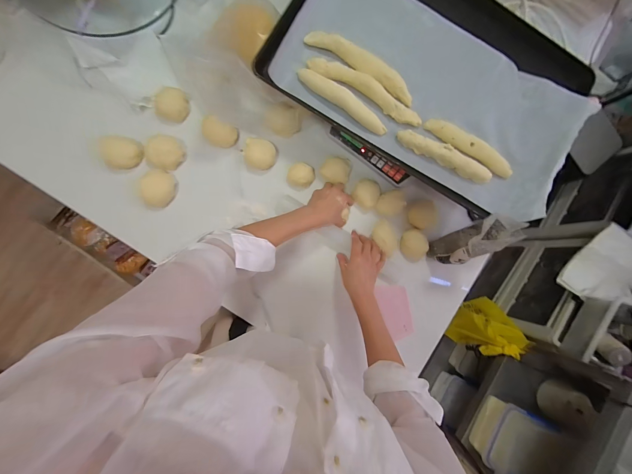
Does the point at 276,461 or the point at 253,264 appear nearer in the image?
the point at 276,461

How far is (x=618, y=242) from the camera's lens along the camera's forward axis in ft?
3.157

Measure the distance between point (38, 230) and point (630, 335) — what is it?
2385 mm

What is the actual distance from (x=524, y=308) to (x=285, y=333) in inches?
44.03

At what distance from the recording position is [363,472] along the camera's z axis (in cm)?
20.5

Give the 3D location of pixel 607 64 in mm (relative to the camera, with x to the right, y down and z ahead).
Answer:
(1640, -968, 1534)

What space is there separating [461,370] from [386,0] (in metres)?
1.480

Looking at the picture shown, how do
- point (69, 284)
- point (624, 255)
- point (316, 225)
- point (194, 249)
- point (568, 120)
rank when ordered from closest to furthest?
point (194, 249) → point (316, 225) → point (568, 120) → point (624, 255) → point (69, 284)

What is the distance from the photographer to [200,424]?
0.589 feet

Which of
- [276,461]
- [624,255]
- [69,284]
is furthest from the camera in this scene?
[69,284]

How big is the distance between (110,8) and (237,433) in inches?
28.63

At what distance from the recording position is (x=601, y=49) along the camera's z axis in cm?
77.6

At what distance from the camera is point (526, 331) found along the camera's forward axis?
3.605 feet

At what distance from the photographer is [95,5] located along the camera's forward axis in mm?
488

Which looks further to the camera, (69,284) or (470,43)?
(69,284)

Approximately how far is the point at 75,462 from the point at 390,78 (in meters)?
0.624

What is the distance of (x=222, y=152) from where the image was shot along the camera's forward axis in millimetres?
586

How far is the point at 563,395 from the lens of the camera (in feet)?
3.284

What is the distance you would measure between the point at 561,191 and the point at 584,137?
10.83 inches

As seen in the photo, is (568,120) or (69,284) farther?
(69,284)

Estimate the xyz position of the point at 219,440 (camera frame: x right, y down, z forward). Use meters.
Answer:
(-0.062, 0.132, 0.177)

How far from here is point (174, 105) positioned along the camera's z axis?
0.570m

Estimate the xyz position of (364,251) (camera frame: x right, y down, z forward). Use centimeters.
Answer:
(10.1, 3.1, 56.3)
